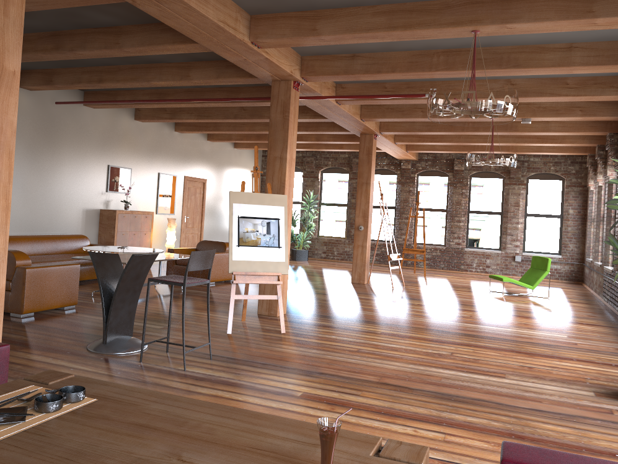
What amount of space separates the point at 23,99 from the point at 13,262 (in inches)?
155

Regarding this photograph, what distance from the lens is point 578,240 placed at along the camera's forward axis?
14249mm

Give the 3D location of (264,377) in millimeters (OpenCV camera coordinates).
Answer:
(-358, 1181, 4534)

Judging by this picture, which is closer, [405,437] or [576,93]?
[405,437]

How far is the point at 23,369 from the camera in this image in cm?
436

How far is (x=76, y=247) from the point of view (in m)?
9.80

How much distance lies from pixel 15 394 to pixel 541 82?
723 cm

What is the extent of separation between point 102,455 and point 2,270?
195 cm

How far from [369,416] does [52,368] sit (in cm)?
254

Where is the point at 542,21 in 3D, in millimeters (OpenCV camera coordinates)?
(2012, -1816, 4660)

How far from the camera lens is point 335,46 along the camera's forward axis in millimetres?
6515

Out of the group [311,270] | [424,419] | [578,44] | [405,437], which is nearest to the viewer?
[405,437]

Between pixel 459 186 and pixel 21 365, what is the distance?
1284cm

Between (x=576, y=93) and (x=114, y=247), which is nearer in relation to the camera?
(x=114, y=247)

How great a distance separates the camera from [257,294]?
903cm

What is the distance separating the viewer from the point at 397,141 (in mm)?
12486

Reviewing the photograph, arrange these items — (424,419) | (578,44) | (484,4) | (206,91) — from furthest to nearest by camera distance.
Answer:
(206,91) → (578,44) → (484,4) → (424,419)

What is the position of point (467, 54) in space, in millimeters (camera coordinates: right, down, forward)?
(1843, -2055, 6288)

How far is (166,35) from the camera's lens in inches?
237

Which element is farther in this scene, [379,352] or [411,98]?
[411,98]

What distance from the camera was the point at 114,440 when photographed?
1866 millimetres

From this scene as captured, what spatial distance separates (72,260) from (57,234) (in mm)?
1033

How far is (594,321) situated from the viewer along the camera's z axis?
27.4 ft
